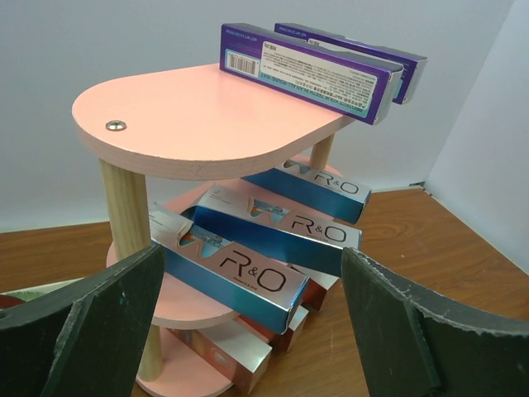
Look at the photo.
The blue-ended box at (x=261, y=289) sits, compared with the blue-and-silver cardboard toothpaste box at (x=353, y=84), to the left in the photo.
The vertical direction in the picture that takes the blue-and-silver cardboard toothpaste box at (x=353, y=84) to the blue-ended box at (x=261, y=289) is down.
